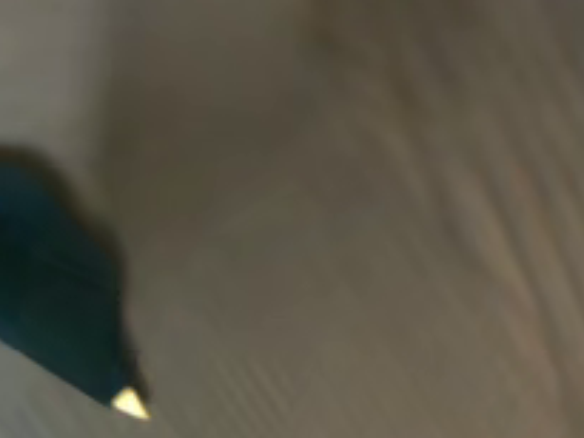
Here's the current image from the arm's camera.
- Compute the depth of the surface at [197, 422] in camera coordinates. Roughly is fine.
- about 12 inches
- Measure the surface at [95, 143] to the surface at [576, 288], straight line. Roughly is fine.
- about 7 inches
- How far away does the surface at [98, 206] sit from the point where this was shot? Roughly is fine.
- about 11 inches
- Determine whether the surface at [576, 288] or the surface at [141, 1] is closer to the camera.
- the surface at [141, 1]
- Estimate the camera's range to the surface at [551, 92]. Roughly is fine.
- about 13 inches
